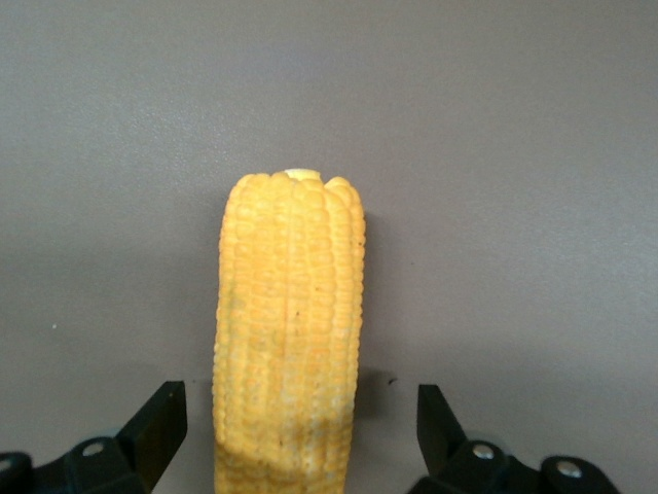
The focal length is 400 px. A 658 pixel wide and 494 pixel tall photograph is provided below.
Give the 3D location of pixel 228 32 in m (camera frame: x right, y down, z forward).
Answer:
(-0.045, -0.094, 0.171)

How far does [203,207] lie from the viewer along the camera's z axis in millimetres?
170

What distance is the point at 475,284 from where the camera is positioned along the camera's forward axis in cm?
16.8

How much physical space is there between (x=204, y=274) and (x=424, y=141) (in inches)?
4.32

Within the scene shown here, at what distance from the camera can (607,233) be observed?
0.17 meters

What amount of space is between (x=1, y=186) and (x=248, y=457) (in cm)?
15.6

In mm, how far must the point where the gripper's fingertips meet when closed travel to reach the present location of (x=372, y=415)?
30

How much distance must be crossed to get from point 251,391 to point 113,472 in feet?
0.13

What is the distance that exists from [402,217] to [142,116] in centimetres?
12.0

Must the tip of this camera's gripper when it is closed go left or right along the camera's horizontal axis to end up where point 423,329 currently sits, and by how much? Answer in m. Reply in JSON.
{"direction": "right", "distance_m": 0.049}

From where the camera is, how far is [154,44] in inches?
6.75

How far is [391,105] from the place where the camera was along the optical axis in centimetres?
17.0

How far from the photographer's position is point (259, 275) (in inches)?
4.86

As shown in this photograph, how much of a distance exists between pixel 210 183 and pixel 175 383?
8.1 cm

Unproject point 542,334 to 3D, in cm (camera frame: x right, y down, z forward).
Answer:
(8.9, 3.7, 16.7)

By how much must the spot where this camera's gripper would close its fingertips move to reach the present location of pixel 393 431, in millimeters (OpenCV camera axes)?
(37, 17, 3)

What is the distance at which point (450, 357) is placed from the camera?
0.550 feet

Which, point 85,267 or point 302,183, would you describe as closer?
point 302,183

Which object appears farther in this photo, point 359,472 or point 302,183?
point 359,472

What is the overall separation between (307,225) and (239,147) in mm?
68

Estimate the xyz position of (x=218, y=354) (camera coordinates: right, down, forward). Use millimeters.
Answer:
(-38, 35, 132)

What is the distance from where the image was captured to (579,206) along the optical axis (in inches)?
6.63

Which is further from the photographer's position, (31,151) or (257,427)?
(31,151)

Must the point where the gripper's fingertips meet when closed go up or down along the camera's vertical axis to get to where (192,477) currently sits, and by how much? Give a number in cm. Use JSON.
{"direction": "down", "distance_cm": 3.7}

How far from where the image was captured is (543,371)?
16.7 cm
